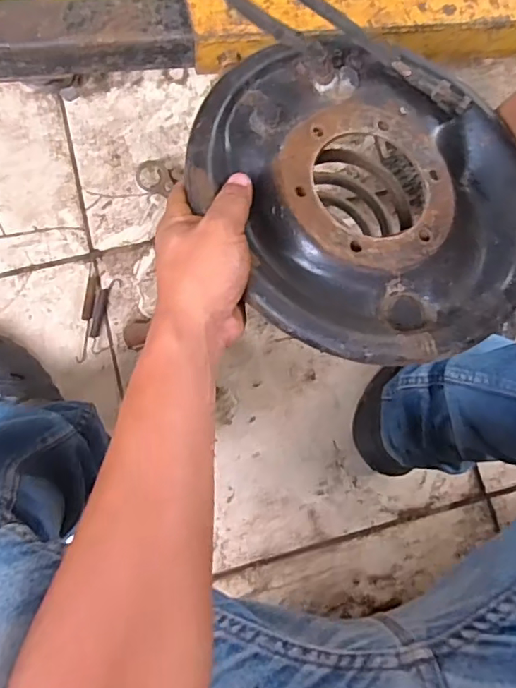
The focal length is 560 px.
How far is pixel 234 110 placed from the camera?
1.314 feet

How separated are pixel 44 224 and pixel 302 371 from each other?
1.230 feet

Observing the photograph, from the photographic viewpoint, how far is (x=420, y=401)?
0.592 meters

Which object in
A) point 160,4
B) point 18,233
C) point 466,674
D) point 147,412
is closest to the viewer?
point 147,412

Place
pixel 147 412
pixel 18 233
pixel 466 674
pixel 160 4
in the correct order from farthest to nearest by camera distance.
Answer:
pixel 18 233, pixel 160 4, pixel 466 674, pixel 147 412

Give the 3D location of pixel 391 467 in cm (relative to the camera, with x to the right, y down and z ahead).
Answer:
(15.6, 14.0, 69.0)

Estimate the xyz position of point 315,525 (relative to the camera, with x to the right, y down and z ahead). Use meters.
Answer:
(0.068, 0.210, 0.708)

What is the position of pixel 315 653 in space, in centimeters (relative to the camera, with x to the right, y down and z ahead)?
(3.3, 17.6, 35.4)

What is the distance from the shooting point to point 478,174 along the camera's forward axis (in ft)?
1.486

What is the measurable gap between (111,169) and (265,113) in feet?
1.208

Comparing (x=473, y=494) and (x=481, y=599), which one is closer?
(x=481, y=599)

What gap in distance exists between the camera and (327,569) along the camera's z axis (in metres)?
0.715

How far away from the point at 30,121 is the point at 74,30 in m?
0.191

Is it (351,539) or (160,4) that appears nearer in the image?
(160,4)

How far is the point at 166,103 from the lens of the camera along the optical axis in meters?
0.715

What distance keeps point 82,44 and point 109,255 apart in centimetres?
25.6

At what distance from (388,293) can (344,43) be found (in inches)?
8.28

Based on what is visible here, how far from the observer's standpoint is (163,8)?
0.556 m

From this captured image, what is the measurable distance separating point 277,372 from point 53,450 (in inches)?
11.89

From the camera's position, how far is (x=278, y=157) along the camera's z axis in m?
0.405

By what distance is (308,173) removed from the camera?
405 mm

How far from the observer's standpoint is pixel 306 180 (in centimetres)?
40.2

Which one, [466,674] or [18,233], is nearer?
[466,674]
